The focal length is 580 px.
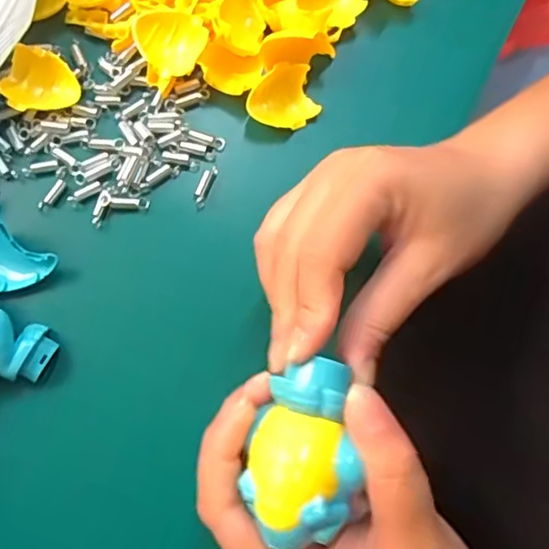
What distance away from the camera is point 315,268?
0.233 metres

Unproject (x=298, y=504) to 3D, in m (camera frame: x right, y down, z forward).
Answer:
(0.007, 0.079, 0.221)

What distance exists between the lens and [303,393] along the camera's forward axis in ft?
0.760

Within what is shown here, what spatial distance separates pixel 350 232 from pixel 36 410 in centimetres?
19.8

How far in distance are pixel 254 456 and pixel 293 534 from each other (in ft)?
0.093

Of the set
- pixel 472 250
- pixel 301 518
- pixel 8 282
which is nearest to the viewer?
pixel 301 518

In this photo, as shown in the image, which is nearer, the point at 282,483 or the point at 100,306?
the point at 282,483

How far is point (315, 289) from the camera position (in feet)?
0.766

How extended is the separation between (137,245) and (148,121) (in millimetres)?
76

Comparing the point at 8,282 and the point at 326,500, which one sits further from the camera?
the point at 8,282

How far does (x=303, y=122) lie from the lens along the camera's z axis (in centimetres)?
34.6

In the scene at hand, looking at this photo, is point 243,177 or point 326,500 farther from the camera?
point 243,177

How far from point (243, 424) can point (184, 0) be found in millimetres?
244

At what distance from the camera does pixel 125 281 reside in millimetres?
328

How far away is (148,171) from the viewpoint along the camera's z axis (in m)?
0.329

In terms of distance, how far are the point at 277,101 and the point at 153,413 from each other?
0.195 metres

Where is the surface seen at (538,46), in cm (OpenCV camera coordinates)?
(52.3, -46.0, 116.6)

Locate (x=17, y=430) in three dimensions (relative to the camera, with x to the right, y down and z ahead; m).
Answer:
(-0.138, 0.082, 0.309)

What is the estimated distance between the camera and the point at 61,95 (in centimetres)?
31.9

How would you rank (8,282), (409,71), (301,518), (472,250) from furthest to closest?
1. (409,71)
2. (8,282)
3. (472,250)
4. (301,518)

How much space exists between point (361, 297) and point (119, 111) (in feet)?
0.621

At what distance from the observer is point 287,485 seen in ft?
0.732

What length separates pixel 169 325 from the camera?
335mm
